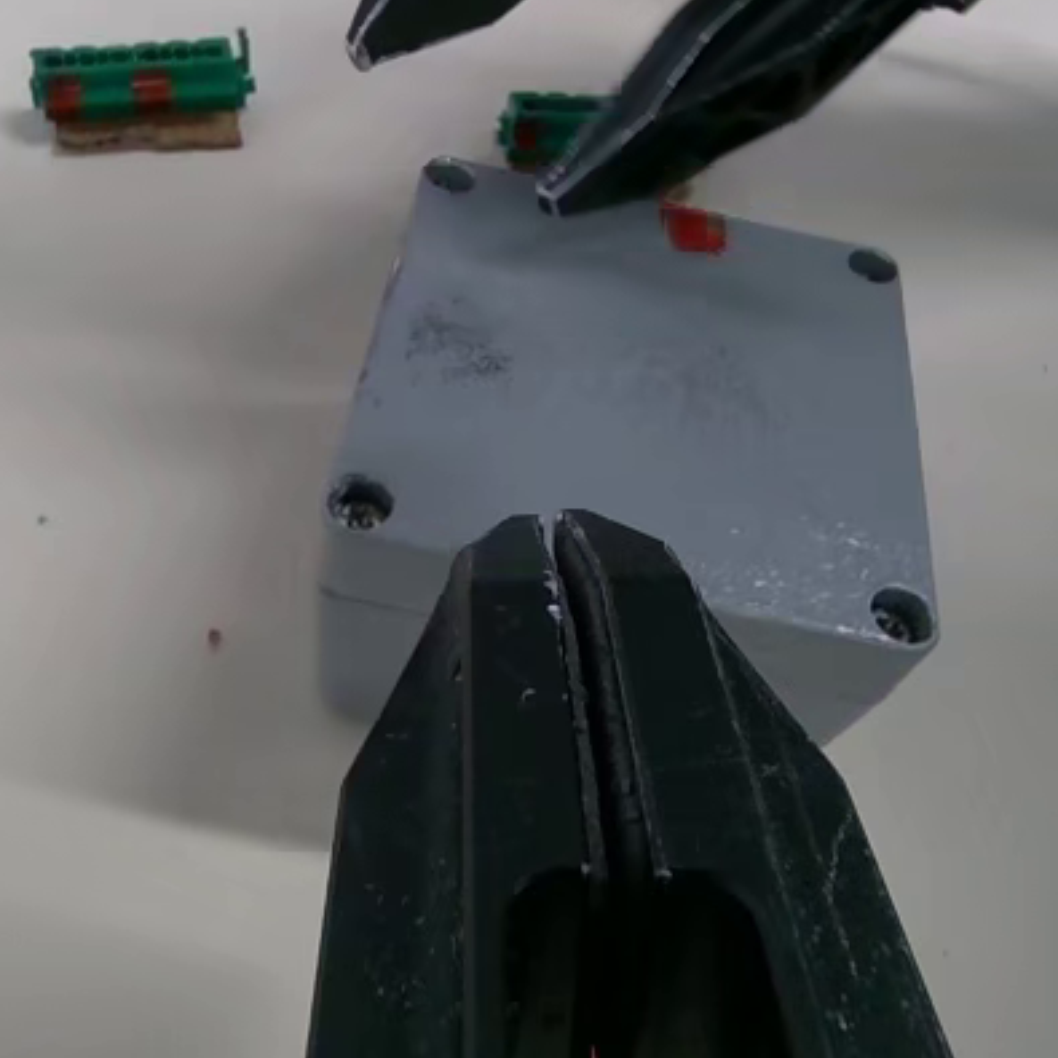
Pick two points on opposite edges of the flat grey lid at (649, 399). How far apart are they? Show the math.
True size ≈ 7.4 cm
Opposite edges: (359, 381), (915, 417)
Size in the image = √((915 - 359)² + (417 - 381)²) = 557 px
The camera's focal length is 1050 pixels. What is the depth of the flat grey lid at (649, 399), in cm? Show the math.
Distance from the camera = focal length · true size / size in the image = 1050 · 7.4 / 557 = 13.9 cm
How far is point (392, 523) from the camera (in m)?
0.12
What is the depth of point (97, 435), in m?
0.17
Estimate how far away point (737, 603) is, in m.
0.12
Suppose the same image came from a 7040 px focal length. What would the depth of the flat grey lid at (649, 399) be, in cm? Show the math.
Distance from the camera = focal length · true size / size in the image = 7040 · 7.4 / 557 = 93.5 cm
